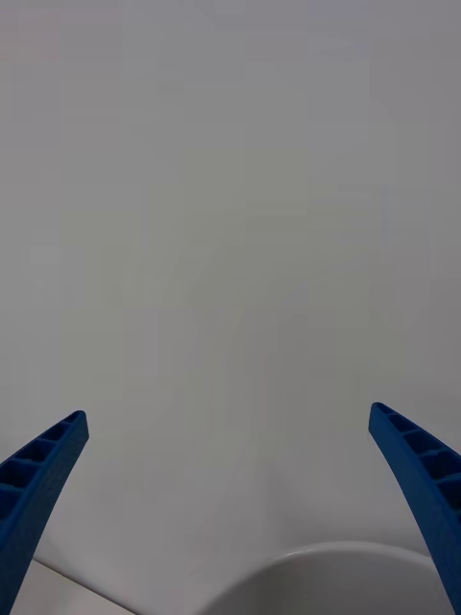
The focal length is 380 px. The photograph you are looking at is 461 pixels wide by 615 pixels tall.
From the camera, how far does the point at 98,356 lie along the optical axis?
0.30m

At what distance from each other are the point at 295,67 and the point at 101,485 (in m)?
0.39

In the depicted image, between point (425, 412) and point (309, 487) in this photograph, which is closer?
point (425, 412)

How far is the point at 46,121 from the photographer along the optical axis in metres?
0.25

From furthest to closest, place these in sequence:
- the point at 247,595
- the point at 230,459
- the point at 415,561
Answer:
the point at 230,459 → the point at 247,595 → the point at 415,561

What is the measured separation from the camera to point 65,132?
0.24m

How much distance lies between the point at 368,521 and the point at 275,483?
0.194ft

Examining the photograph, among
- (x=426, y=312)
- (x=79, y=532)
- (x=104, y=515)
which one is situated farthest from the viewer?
(x=79, y=532)

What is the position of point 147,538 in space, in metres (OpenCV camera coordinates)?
(-0.081, 0.229, 0.371)

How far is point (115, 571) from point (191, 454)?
0.28m

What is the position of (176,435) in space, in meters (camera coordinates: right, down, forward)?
(-0.040, 0.095, 0.281)

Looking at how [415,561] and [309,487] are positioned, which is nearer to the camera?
[415,561]

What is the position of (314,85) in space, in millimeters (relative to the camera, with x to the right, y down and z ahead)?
(37, -97, 162)

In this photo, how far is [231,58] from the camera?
0.18 metres

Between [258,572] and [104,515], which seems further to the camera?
[104,515]

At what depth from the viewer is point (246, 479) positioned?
259mm

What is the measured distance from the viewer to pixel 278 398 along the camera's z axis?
0.723ft

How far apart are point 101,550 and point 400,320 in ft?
1.47

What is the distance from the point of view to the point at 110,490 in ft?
1.22

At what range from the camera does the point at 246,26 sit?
16.8 centimetres

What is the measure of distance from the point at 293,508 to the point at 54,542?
0.44 meters

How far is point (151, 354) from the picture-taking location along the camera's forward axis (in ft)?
0.87

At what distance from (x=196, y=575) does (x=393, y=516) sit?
22.5cm
